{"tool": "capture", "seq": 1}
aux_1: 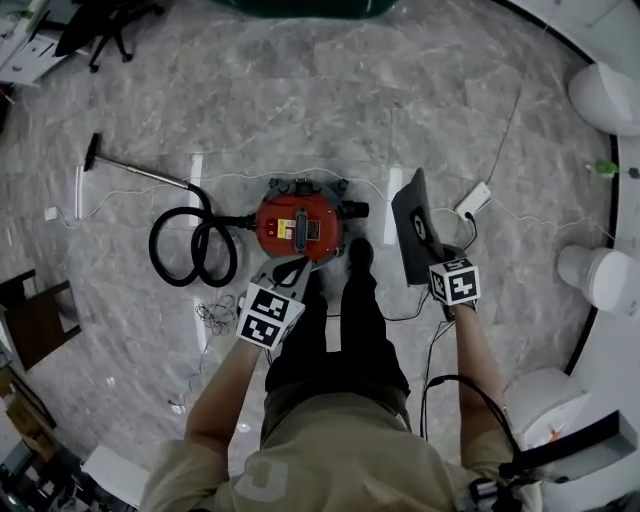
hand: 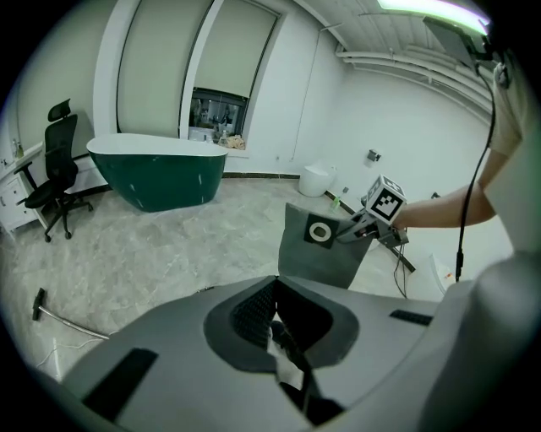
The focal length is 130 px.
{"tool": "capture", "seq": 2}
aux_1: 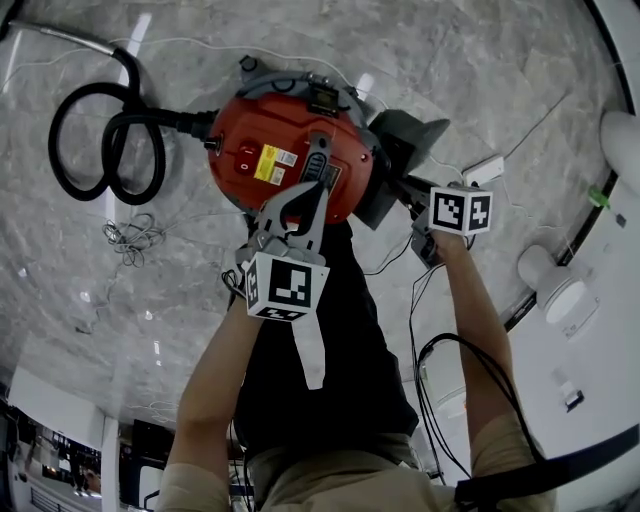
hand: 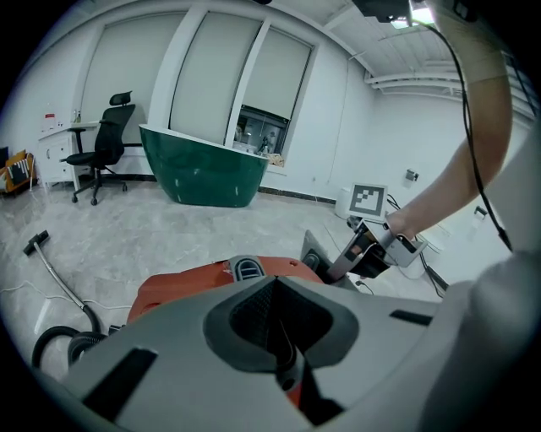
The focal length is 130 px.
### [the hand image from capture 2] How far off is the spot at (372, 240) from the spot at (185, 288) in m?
Roughly 0.28 m.

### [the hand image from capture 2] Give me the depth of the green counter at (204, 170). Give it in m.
Its depth is about 0.90 m.

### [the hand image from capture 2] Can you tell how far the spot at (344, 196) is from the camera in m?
Roughly 1.72 m.

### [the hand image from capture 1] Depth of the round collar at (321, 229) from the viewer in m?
I'd say 0.35 m.

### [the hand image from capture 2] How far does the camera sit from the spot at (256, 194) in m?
Its depth is about 1.75 m.

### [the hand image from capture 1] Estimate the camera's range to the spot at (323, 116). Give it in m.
It's about 1.84 m away.

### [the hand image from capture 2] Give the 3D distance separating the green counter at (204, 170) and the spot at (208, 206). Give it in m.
Around 0.36 m.

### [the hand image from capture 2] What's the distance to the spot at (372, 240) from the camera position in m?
The spot at (372, 240) sits about 0.18 m away.

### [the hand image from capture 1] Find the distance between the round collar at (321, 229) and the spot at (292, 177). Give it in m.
Close to 2.31 m.

